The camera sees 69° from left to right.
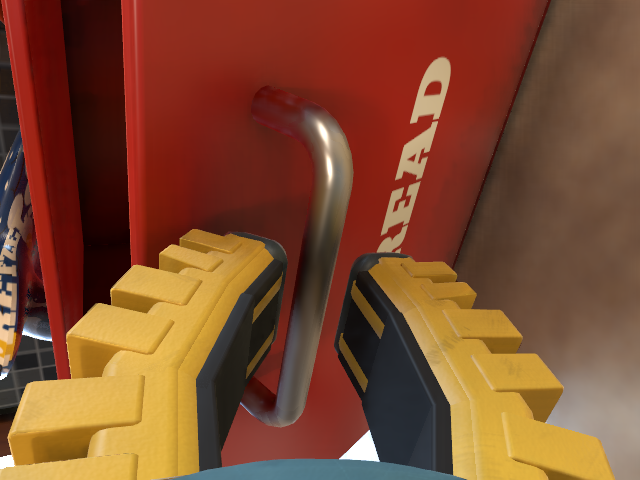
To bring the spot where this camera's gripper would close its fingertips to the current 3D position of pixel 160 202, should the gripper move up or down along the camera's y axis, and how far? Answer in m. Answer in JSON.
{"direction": "up", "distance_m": 0.028}

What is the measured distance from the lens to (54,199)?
0.734 feet

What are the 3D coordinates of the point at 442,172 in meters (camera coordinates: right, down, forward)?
(0.060, -0.033, 0.228)

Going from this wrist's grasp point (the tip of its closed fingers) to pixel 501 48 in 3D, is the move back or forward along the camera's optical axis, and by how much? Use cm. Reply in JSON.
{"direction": "forward", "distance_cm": 9.9}

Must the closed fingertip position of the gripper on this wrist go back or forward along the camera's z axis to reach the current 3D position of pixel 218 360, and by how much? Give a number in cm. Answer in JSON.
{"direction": "back", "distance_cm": 3.8}

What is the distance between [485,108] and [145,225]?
0.19 m

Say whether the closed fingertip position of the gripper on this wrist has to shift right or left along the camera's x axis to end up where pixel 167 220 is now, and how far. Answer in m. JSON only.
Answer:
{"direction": "left", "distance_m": 0.035}

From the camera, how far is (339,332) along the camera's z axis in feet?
0.41

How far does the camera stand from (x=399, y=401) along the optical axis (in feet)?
0.30

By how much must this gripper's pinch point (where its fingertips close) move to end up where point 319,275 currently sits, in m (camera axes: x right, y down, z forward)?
(0.002, -0.010, 0.003)

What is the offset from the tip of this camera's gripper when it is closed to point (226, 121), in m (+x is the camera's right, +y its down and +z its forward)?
(-0.021, -0.049, -0.003)

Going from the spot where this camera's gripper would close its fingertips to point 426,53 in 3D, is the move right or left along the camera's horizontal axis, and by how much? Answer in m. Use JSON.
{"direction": "right", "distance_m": 0.041}

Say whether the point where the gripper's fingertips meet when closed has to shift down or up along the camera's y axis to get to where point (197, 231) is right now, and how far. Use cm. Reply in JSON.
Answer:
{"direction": "up", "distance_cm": 2.2}

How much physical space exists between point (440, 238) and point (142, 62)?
0.21 meters

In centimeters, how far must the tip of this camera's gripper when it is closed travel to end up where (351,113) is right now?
7.1

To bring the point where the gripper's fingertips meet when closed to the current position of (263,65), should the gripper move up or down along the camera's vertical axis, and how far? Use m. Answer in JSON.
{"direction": "up", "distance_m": 0.063}

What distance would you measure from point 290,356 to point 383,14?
4.20 inches

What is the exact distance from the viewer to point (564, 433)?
0.07 meters

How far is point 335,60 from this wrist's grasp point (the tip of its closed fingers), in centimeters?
7.4

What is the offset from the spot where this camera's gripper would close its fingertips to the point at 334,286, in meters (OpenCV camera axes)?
(0.008, 0.000, 0.078)
